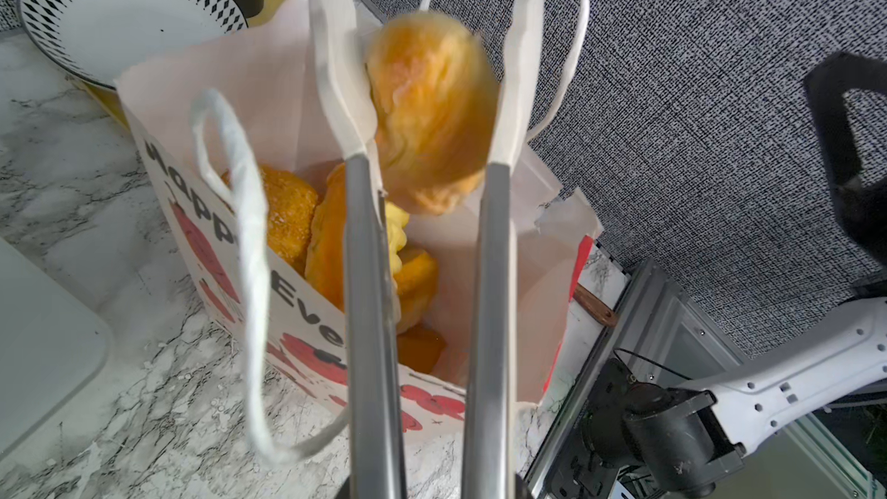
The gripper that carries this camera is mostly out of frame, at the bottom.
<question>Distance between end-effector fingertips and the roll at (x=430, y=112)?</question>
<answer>~0.10m.</answer>
